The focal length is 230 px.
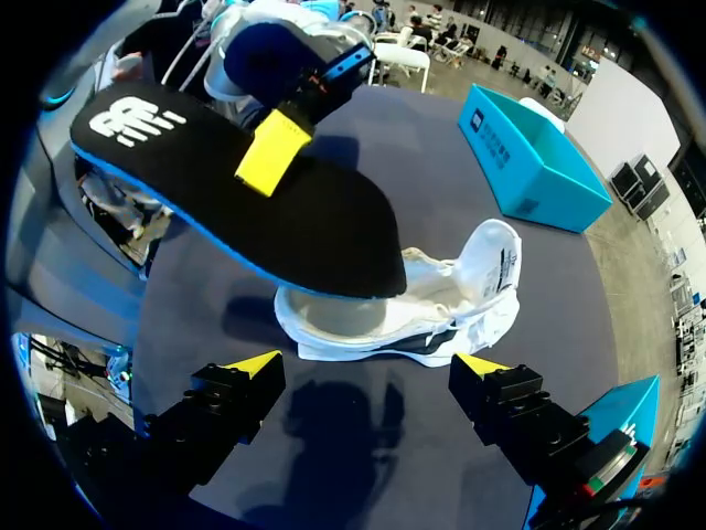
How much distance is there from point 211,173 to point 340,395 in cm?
24.8

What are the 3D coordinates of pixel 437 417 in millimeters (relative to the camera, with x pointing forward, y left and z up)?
(234, -84, -179)

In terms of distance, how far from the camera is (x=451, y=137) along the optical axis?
0.50 m

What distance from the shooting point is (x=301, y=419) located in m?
0.22

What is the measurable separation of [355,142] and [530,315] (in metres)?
0.47

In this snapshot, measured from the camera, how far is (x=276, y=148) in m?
0.10

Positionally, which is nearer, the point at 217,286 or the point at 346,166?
the point at 217,286

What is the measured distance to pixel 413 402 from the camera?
9.53 inches

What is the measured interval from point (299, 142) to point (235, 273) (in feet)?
0.82

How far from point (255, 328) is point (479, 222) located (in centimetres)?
39.0

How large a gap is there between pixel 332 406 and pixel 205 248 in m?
0.29

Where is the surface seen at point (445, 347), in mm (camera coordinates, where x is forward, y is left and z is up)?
(230, -82, -81)

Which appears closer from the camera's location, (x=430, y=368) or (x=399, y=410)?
(x=399, y=410)

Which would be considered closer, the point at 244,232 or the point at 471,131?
the point at 244,232

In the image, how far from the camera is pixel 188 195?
0.227 feet

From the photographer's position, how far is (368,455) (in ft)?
0.68

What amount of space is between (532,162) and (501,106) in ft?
1.19

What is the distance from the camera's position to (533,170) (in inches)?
11.39

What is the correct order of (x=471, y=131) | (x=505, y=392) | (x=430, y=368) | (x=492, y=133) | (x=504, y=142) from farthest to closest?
1. (x=471, y=131)
2. (x=492, y=133)
3. (x=504, y=142)
4. (x=430, y=368)
5. (x=505, y=392)

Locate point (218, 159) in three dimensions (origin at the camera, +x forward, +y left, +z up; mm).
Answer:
(81, 68, 51)

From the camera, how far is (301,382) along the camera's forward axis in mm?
241

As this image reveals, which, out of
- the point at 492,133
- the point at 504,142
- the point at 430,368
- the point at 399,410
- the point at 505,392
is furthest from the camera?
the point at 492,133

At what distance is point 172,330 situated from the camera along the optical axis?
0.24m
